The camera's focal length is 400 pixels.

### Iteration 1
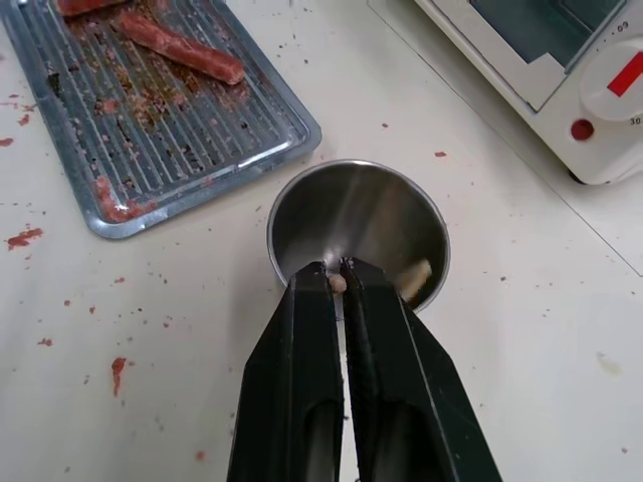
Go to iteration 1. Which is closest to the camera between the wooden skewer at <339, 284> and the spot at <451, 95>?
wooden skewer at <339, 284>


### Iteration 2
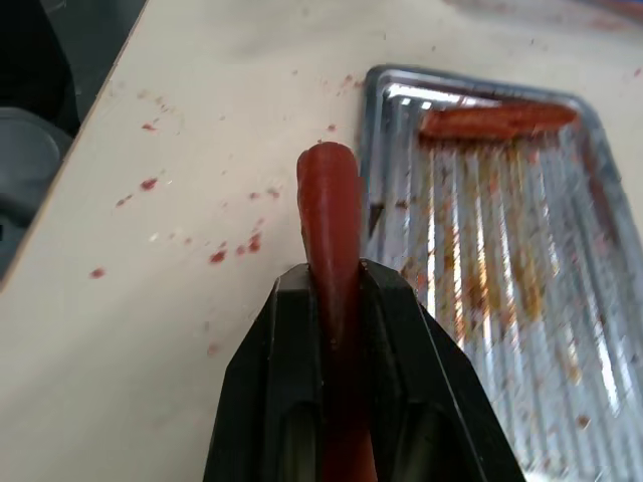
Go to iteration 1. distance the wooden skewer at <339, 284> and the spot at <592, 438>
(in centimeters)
19.4

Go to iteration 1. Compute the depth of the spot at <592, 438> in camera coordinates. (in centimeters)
19.7


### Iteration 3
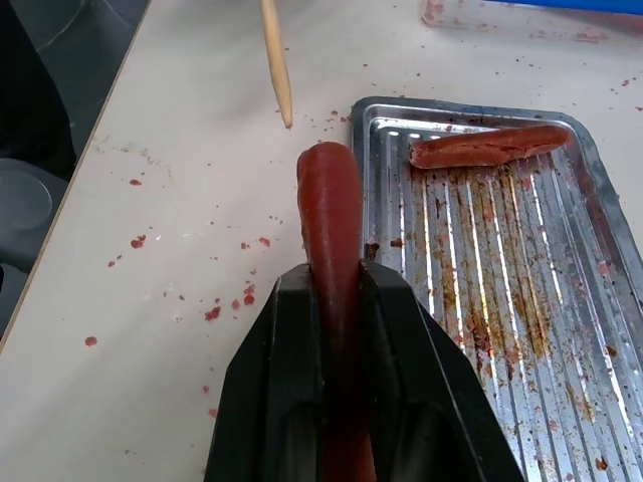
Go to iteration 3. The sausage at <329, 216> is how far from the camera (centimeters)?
9.0

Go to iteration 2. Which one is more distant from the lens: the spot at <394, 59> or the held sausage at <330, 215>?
spot at <394, 59>

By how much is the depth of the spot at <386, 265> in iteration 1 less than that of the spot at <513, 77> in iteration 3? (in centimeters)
10.5

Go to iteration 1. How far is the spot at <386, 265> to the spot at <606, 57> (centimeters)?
17.6

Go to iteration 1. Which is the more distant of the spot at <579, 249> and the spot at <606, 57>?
spot at <579, 249>

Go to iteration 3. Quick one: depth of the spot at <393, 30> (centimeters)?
28.0

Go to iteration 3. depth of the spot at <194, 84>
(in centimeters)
24.0

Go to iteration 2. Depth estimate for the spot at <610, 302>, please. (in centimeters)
18.6

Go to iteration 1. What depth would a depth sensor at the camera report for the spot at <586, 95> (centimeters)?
22.9

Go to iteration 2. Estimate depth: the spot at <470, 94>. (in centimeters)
23.4

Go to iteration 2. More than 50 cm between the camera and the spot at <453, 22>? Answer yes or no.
no

